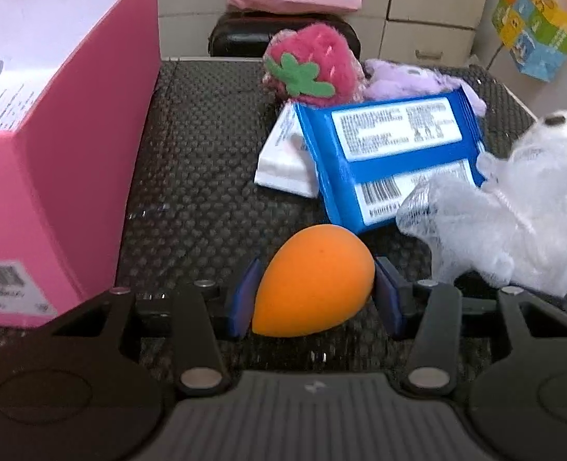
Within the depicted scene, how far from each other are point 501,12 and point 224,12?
0.74 m

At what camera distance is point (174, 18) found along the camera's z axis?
35.31 inches

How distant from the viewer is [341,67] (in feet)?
0.82

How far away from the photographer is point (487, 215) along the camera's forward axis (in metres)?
0.14

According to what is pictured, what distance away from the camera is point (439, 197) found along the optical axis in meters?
0.15

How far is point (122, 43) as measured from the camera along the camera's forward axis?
7.53 inches

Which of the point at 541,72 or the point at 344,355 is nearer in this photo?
the point at 344,355

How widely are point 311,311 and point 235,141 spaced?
0.17 m

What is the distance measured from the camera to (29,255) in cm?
11.9

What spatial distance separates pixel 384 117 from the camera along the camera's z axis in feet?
0.73

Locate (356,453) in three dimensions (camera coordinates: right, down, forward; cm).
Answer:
(0.9, 3.1, 4.6)

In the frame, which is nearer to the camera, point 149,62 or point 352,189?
point 352,189

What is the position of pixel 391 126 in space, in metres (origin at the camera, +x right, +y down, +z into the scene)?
(0.066, -0.062, 0.223)

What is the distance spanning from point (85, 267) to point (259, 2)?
32.42 inches

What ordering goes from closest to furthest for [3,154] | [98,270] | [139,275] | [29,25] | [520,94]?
[3,154]
[98,270]
[139,275]
[29,25]
[520,94]

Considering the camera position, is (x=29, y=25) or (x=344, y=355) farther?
(x=29, y=25)

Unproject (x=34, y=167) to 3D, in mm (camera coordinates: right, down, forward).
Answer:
(-75, -16, 97)

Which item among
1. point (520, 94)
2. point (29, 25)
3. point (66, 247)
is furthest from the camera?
point (520, 94)

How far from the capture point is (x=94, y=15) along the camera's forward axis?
0.29m

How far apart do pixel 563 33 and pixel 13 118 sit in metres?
0.98

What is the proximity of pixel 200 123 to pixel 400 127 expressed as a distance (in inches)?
5.94

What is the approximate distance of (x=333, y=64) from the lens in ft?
0.82

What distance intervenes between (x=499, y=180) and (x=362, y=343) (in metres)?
0.09
